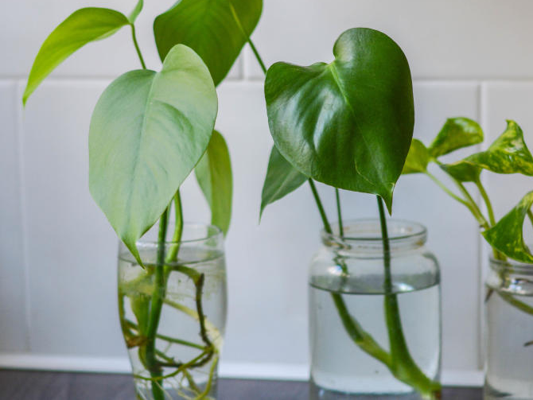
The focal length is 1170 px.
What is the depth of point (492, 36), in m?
0.739
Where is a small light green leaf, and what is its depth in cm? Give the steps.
Position in the image: (149, 141)
Edges: (113, 227), (188, 48)
Size in pixels = sqrt((188 - 113)^2 + (227 - 48)^2) = 194 px
Physical size: about 8.7 cm
Depth = focal length * physical size / size in pixels = 1170 * 8.7 / 194 = 52.5 cm
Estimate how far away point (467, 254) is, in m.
0.765
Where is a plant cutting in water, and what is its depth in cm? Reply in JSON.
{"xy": [513, 220], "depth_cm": 59.5}
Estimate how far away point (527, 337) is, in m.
0.673
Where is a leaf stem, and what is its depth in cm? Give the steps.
Position in the image: (461, 200)
Edges: (426, 170), (488, 224)
Size in pixels = sqrt((488 - 426)^2 + (224 - 170)^2) = 82 px
Physical size: about 4.7 cm
Depth = focal length * physical size / size in pixels = 1170 * 4.7 / 82 = 67.1 cm
